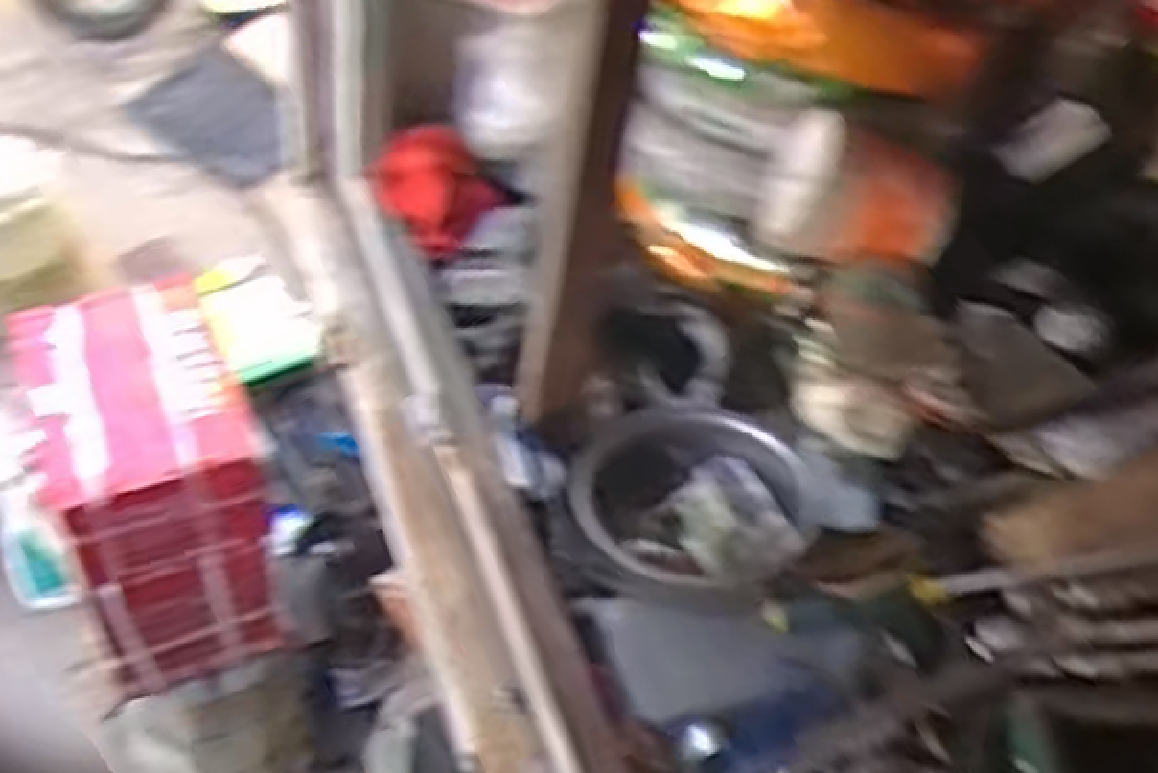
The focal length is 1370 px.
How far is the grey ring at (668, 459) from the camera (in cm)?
110.4
